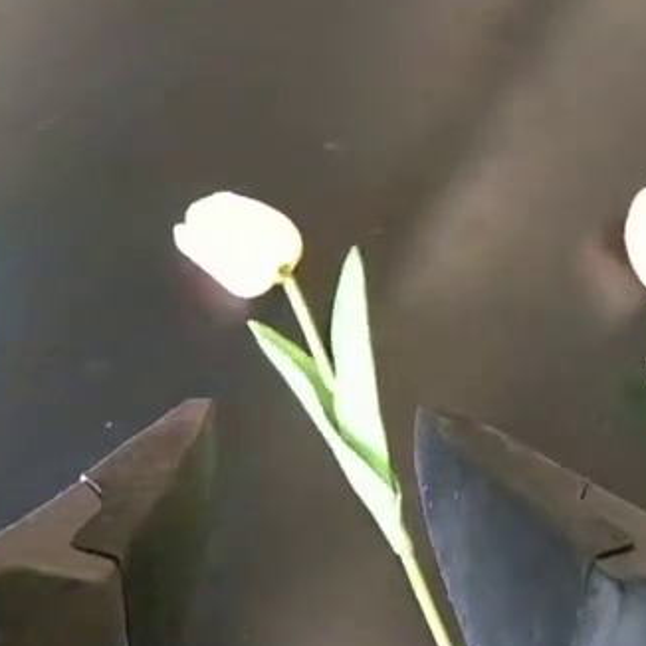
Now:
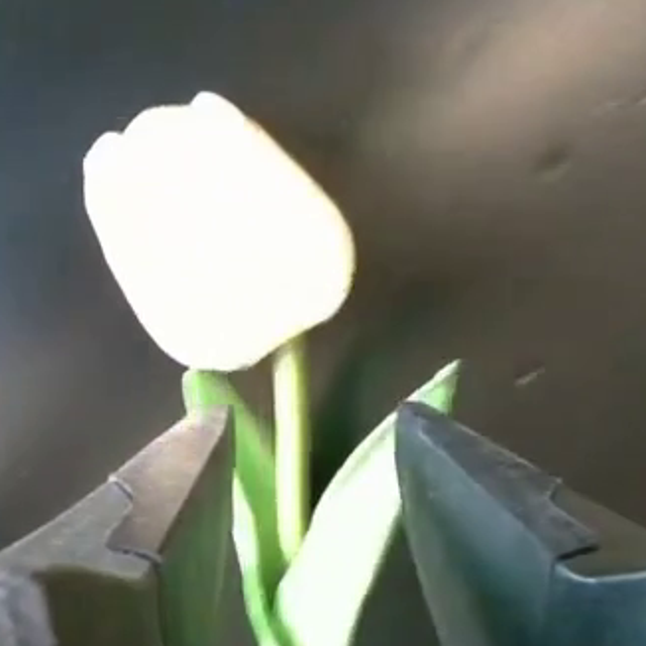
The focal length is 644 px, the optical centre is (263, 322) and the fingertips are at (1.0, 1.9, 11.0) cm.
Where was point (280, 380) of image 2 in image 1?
[292, 297]
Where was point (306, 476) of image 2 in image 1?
[324, 345]
